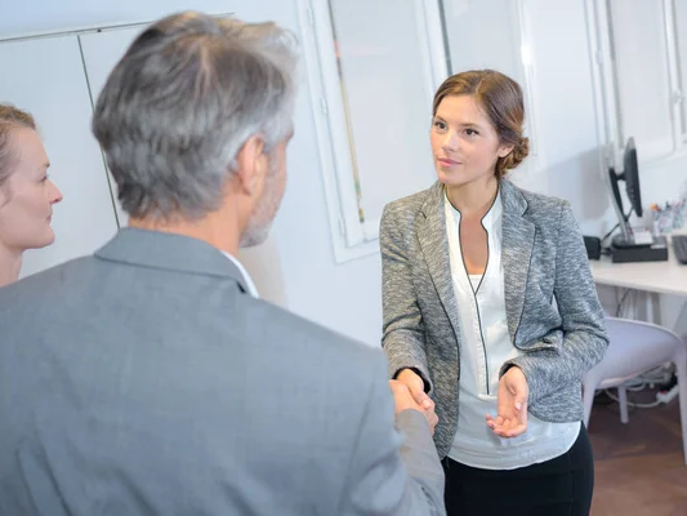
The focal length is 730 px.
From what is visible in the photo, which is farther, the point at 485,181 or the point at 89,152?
the point at 89,152

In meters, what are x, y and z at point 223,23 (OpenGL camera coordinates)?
(-0.13, 0.26, -0.82)

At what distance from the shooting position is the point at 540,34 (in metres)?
3.40

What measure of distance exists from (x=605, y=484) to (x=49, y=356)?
8.64ft

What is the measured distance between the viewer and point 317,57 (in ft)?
9.16

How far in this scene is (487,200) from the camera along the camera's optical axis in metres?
1.69

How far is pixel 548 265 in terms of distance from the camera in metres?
1.58

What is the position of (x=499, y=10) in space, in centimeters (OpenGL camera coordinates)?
(71, 112, -332)

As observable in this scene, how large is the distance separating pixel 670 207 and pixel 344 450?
10.8 ft

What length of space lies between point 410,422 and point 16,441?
20.3 inches

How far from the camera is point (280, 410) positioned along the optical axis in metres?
0.72

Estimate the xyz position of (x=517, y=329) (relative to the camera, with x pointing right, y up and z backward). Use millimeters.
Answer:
(373, -153, -1570)

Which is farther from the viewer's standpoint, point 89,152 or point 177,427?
point 89,152

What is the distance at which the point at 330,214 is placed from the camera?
288 cm

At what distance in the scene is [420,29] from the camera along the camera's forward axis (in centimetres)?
305

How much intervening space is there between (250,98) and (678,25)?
3.84m

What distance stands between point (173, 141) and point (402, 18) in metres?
2.42

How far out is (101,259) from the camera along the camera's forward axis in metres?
0.79

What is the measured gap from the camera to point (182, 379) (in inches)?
28.1

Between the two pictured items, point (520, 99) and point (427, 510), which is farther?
point (520, 99)

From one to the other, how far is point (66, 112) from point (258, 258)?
0.82 m

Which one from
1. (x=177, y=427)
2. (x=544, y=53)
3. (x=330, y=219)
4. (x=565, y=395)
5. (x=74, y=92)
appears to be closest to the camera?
(x=177, y=427)

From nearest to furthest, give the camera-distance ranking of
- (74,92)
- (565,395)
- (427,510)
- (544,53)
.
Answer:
1. (427,510)
2. (565,395)
3. (74,92)
4. (544,53)
